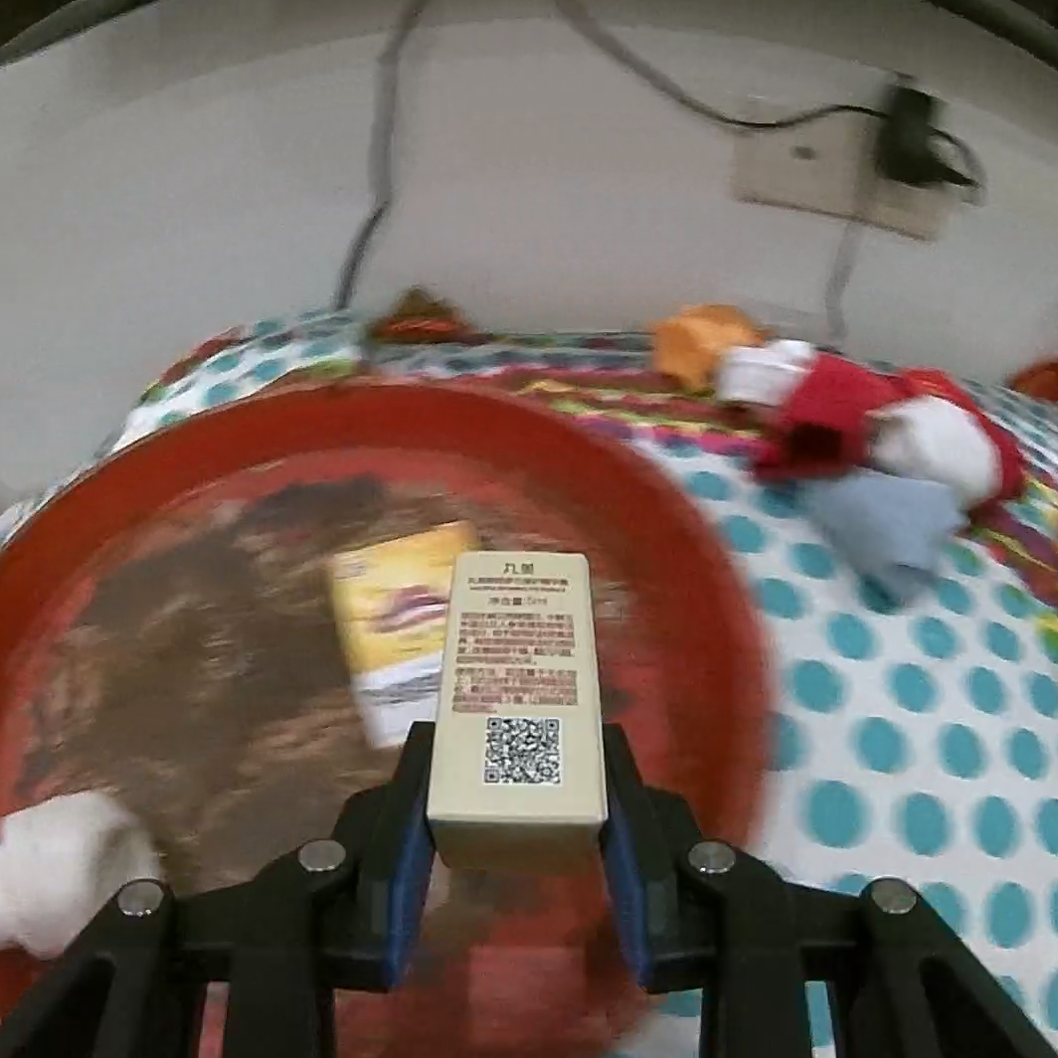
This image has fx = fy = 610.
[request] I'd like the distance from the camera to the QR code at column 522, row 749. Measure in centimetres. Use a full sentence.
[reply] The depth of the QR code at column 522, row 749 is 10 cm.
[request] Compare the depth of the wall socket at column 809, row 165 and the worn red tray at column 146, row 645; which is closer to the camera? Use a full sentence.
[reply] When the wall socket at column 809, row 165 and the worn red tray at column 146, row 645 are compared by distance to the camera, the closer is the worn red tray.
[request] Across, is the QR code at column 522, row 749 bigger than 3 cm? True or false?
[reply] False
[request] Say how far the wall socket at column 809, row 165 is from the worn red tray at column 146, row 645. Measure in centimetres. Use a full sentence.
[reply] The 3D distance between the wall socket at column 809, row 165 and the worn red tray at column 146, row 645 comes to 49 cm.
